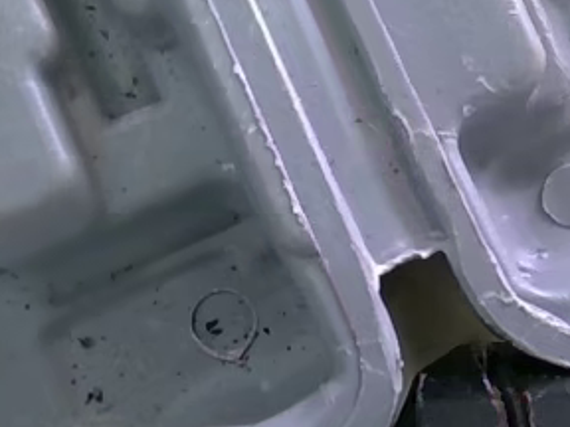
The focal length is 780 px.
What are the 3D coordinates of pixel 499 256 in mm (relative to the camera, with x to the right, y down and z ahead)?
(22, 4, 78)

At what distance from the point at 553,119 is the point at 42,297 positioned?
0.066m

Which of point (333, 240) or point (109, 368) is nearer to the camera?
point (333, 240)

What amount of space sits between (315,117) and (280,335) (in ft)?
0.089

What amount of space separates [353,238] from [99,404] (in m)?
0.045

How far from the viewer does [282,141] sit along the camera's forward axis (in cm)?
7.9

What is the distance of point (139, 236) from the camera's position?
9.7 centimetres

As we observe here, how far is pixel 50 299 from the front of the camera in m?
0.102

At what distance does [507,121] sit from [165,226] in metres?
0.042

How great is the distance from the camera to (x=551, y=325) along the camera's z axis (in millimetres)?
75

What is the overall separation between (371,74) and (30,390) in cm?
6.0

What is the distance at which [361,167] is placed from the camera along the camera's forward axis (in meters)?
0.079

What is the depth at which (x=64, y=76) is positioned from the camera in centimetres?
9.4

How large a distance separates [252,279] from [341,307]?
2.0 centimetres

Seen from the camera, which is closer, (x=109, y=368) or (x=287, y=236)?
(x=287, y=236)

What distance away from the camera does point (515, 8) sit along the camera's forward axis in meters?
0.084

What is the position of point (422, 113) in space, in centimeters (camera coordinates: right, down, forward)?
(1.4, -1.0, 7.9)

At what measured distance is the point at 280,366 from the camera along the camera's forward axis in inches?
3.62

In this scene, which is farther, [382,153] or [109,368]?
[109,368]

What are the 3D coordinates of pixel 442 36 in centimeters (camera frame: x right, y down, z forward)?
(1.6, -1.8, 8.3)

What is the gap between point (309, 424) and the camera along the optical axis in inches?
3.02
